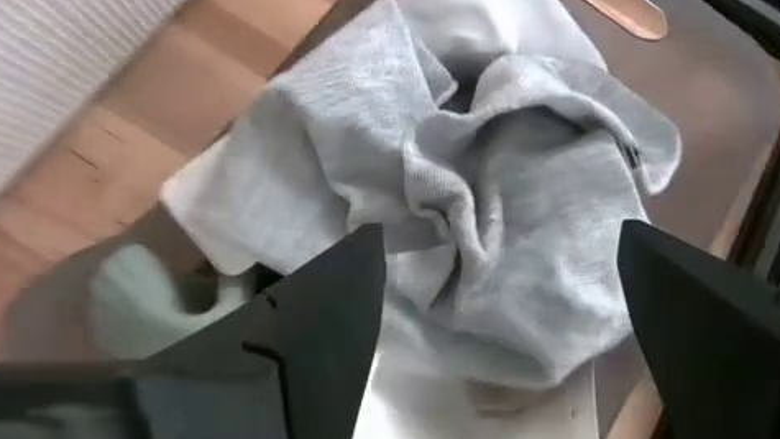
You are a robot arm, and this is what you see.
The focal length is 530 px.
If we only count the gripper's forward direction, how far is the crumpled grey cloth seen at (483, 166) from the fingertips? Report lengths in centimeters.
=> 5.2 centimeters
